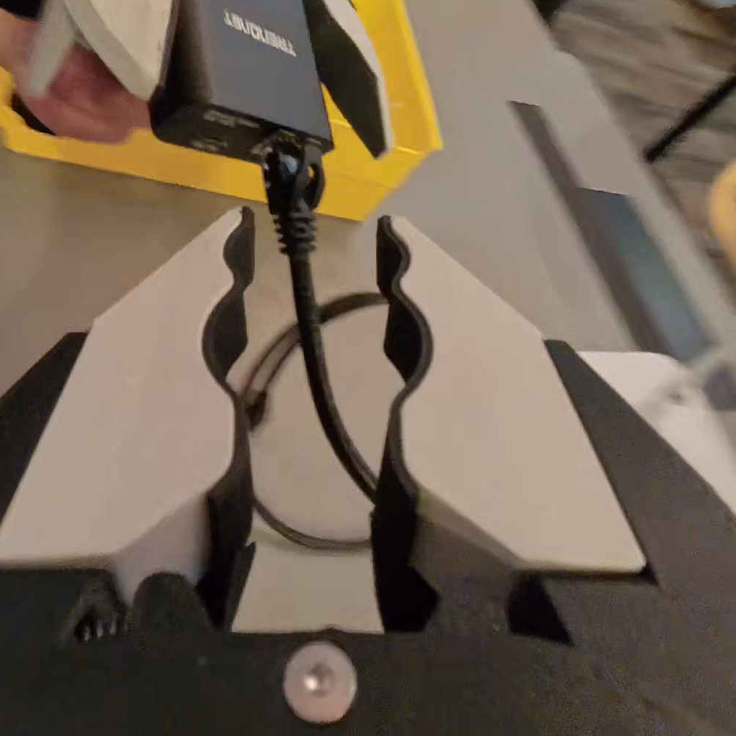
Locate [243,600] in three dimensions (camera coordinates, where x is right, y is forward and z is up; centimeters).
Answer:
(-6.6, 32.0, -11.2)

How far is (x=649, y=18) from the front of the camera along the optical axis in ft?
10.07

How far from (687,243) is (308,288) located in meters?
0.67

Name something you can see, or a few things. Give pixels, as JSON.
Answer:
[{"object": "cord", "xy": [317, 341]}]

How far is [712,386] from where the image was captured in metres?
0.58

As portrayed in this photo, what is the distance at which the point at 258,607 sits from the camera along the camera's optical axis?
1.059 ft

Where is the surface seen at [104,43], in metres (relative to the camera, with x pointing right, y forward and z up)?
(-0.053, 0.104, 0.065)

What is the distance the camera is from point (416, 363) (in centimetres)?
10.3

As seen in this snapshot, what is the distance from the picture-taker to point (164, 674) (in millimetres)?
54

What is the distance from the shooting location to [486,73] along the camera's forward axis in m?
0.68

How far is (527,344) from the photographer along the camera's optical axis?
0.314 feet

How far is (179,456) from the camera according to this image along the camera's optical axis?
75 mm
